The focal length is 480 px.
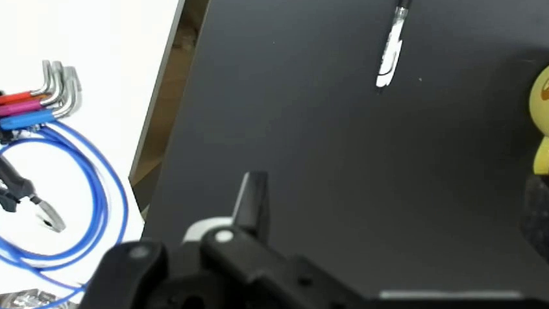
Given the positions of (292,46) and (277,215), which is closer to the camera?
(292,46)

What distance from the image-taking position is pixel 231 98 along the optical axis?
0.494m

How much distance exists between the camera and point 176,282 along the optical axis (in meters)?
0.113

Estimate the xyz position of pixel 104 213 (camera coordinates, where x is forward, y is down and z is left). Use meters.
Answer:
(0.587, 0.070, 0.200)

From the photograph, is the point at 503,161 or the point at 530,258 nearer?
the point at 503,161

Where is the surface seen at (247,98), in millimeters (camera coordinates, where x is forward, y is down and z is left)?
(491, -57, 27)

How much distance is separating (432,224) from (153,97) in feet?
1.106

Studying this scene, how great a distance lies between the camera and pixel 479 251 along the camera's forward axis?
20.06 inches

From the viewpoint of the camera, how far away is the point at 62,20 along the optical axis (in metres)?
0.517

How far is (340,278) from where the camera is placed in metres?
0.551

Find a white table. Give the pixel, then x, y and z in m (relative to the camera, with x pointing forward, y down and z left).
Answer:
(119, 48), at (0.520, -0.114, 0.165)

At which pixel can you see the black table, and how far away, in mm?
[314,93], 478 mm

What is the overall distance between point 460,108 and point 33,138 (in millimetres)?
470

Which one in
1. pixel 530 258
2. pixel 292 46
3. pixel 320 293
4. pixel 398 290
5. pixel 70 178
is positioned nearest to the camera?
pixel 320 293

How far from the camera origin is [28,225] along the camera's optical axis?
613 millimetres

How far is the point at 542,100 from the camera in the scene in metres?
0.401

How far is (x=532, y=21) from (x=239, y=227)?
1.343 ft

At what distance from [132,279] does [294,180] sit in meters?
0.420

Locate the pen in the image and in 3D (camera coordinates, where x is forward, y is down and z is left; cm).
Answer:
(398, 20), at (43.1, -12.5, -11.5)

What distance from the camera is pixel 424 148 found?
479 millimetres
